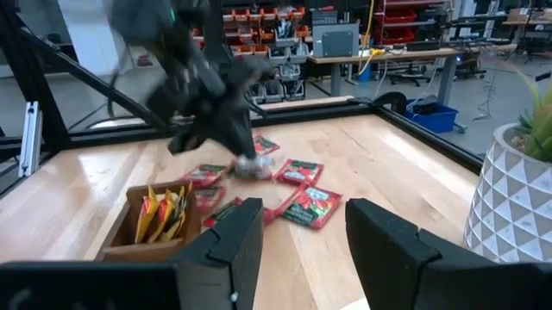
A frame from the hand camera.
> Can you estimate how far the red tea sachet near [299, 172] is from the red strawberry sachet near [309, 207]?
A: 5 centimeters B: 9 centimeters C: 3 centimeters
B
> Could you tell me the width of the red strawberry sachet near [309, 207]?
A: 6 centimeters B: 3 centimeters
A
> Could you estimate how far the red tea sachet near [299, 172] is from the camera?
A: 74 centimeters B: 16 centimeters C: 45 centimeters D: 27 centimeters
C
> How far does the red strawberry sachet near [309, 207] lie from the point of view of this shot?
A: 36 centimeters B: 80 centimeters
A
